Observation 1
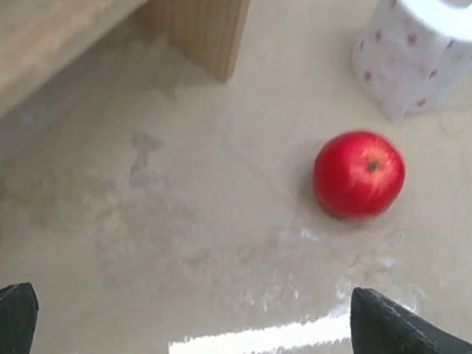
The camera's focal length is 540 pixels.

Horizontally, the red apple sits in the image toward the right.
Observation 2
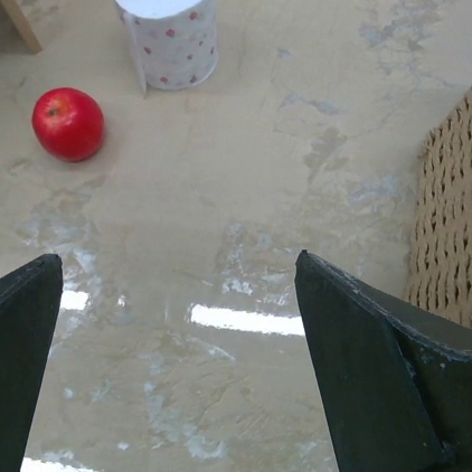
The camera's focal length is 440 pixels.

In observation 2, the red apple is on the left.
